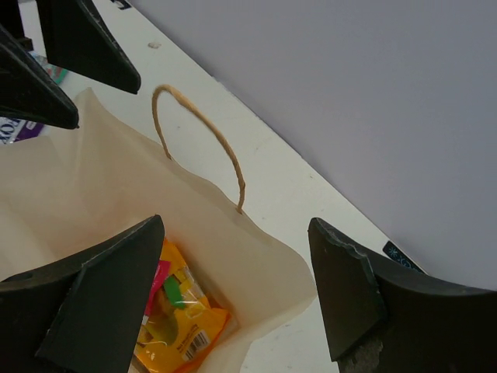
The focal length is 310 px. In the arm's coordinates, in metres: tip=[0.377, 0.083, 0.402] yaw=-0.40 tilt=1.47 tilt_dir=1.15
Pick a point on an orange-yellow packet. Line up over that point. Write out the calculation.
Orange-yellow packet: at (182, 328)
Spot straight below the gripper: (184, 328)
Error right in the picture ≈ -0.004 m
Error up in the picture ≈ 0.001 m
Picture right, in the arm's axes = (cos(yaw), sin(yaw)) = (cos(-0.40), sin(-0.40)) = (0.921, -0.389)
Picture up, in the arm's axes = (-sin(yaw), cos(yaw)) = (0.389, 0.921)
Move = error right · picture right + error up · picture up = -0.004 · (0.921, -0.389) + 0.001 · (0.389, 0.921) = (-0.003, 0.002) m
Target = tip + move = (0.377, 0.083) + (-0.003, 0.002) = (0.374, 0.085) m
Distance to move = √((-0.003)² + 0.002²) = 0.004 m
Lined up to begin with (within 0.02 m)? 0.004 < 0.02, so yes
